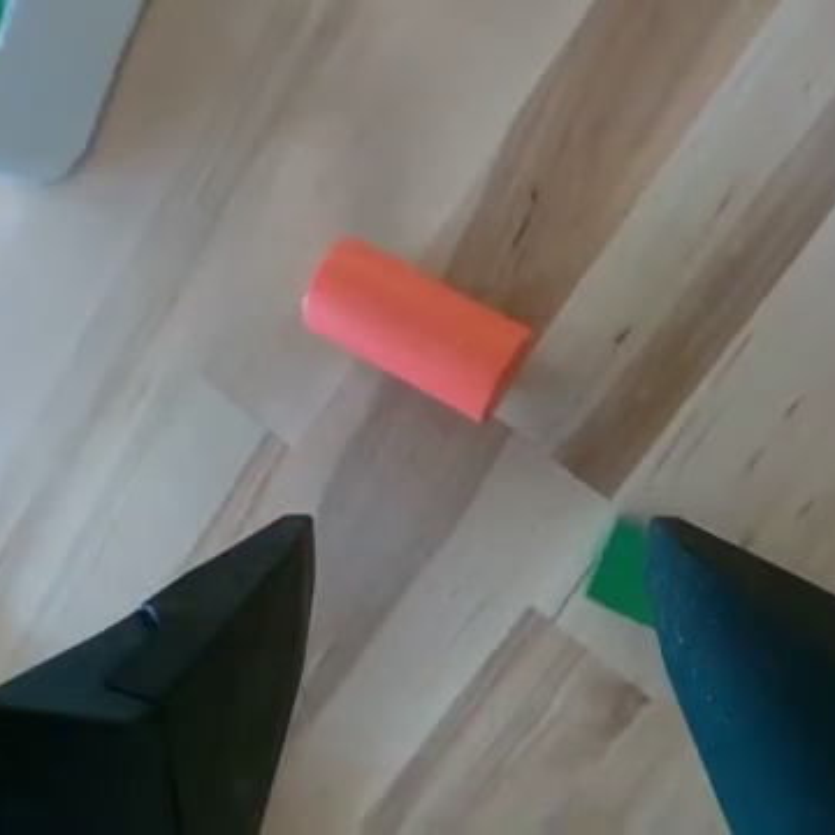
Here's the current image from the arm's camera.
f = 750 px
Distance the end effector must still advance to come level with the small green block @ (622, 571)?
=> 83 millimeters
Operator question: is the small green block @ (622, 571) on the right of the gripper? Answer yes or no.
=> Yes
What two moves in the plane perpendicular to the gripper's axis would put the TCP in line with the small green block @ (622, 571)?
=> Right by 44 millimeters, then down by 53 millimeters
